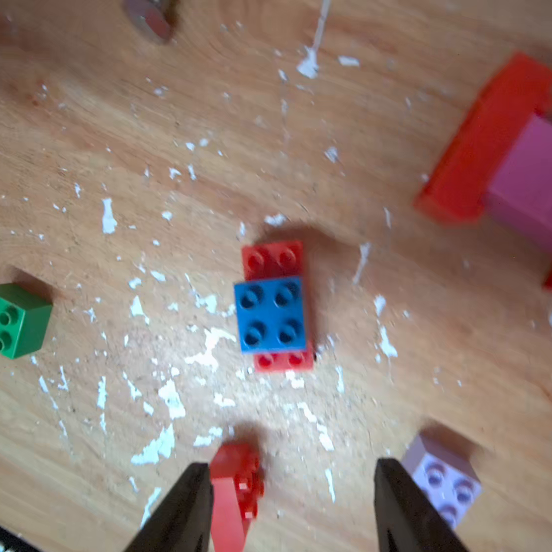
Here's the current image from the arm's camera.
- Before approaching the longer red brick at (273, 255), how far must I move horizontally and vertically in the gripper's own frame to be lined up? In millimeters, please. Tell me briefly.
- The gripper should go 11 mm left and 27 mm up.
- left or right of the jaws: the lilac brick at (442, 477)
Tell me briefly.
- From what I can see, right.
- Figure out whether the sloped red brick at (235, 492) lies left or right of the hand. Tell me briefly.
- Looks like left.
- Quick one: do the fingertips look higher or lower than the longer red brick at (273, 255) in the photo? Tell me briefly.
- The fingertips are lower in the photo.
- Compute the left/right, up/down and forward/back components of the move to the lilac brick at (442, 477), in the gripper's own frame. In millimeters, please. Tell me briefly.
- Shift 76 mm right, 69 mm down and 51 mm forward.
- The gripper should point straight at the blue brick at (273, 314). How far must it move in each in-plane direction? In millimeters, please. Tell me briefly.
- Slide 10 mm left and 10 mm up.
